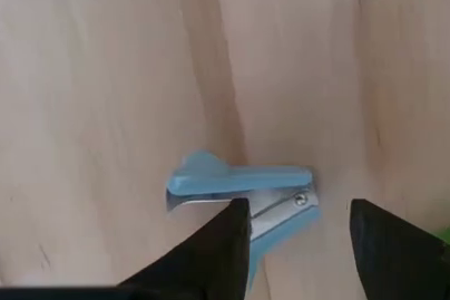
1 cm forward along the gripper axis — would that still leave it short of the blue staple remover near (243, 187)? Answer in JSON.
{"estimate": true}
how much to nudge the hand left or right for the blue staple remover near (243, 187)
(Unit: cm) Roughly is fine. Answer in JSON. Positive means right.
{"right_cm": -2}
